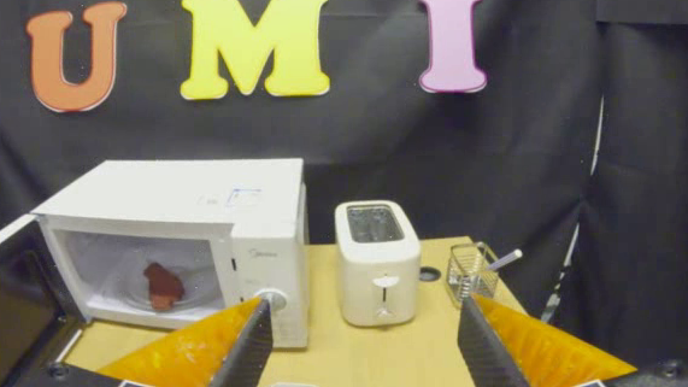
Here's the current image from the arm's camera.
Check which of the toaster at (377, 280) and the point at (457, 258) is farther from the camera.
The point at (457, 258)
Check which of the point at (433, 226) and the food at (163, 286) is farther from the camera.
The point at (433, 226)
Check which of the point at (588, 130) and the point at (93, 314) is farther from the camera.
The point at (588, 130)
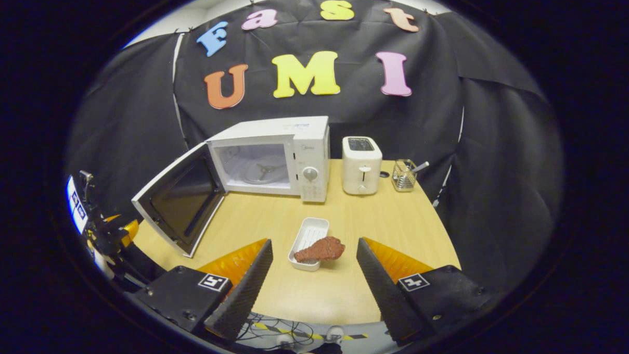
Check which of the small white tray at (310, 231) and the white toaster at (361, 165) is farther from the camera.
The white toaster
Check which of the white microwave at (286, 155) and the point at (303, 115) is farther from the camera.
The point at (303, 115)
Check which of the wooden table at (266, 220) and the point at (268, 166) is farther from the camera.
The point at (268, 166)
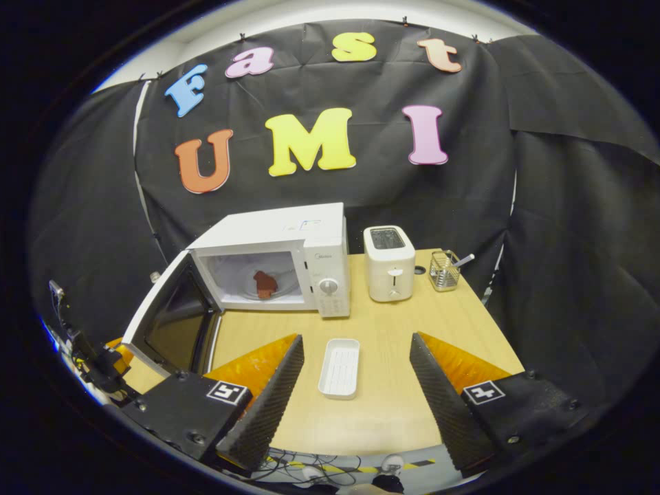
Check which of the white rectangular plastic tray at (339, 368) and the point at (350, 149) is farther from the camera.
The point at (350, 149)
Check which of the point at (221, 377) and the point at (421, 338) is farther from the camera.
The point at (421, 338)
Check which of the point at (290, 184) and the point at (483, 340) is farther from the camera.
The point at (290, 184)
